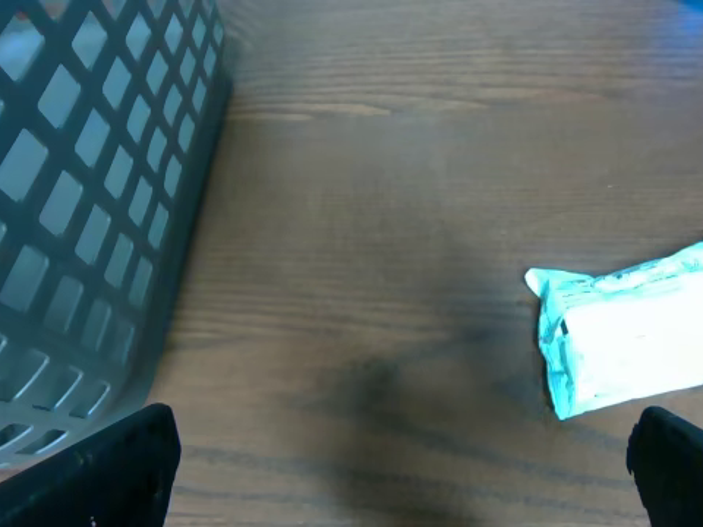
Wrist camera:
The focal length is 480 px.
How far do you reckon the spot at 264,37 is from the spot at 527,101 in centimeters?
24.7 centimeters
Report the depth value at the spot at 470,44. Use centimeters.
38.9 centimeters
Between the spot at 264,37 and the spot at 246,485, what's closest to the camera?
the spot at 246,485
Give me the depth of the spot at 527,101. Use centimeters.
34.6 centimeters
